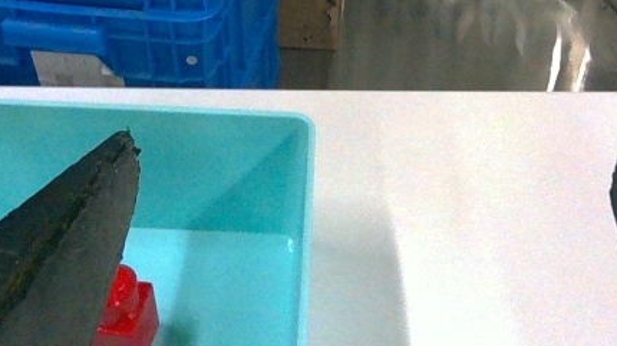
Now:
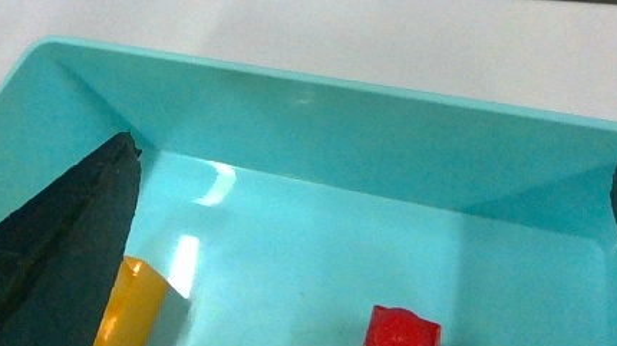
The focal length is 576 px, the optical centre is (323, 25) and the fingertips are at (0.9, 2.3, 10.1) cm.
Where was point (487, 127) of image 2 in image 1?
[187, 127]
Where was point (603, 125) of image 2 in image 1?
[263, 114]
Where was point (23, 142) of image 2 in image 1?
out of view
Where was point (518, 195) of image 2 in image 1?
[224, 199]
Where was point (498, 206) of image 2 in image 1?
[213, 214]
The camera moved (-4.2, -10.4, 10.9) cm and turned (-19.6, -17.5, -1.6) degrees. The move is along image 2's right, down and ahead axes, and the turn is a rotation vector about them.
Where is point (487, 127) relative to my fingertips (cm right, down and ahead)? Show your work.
Match in image 1: (187, 127)
Lens distortion: small
Without the rotation = (187, 127) rotated by (19.6, 17.5, 1.6) degrees = (367, -75)
Shift in y = -75 - 127 = -202 px
Pixels from centre = -75 - 25 = -100 px
Depth = (focal length · move down - pixels from centre · move ahead) / shift = (576 · (-10.4) - (-100) · 10.9) / (-202) = (-5990.4 - (-1090)) / (-202) = -4900.4 / (-202) = 24.3 cm
Right of the camera = (x - centre x) · depth / focal length = (487 - 323) · 24.3 / 576 = 6.9 cm
Down from the camera = (y - centre y) · depth / focal length = (127 - 25) · 24.3 / 576 = 4.3 cm
From the fingertips = (right, down, depth) - fingertips = (6.9, 4.3, 24.3) - (0.9, 2.3, 10.1) = (6.0, 2.0, 14.2) cm
Is that point where the fingertips would close? no
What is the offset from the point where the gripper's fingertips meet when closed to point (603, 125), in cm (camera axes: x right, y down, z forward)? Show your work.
Match in image 1: (263, 114)
Lens distortion: small
Without the rotation = (263, 114) rotated by (19.6, 17.5, 1.6) degrees = (443, -86)
Shift in y = -86 - 125 = -211 px
Pixels from centre = -86 - 25 = -111 px
Depth = (focal length · move down - pixels from centre · move ahead) / shift = (576 · (-10.4) - (-111) · 10.9) / (-211) = (-5990.4 - (-1209.9)) / (-211) = -4780.5 / (-211) = 22.7 cm
Right of the camera = (x - centre x) · depth / focal length = (603 - 323) · 22.7 / 576 = 11.0 cm
Down from the camera = (y - centre y) · depth / focal length = (125 - 25) · 22.7 / 576 = 3.9 cm
From the fingertips = (right, down, depth) - fingertips = (11.0, 3.9, 22.7) - (0.9, 2.3, 10.1) = (10.1, 1.6, 12.6) cm
Is that point where the fingertips would close? no
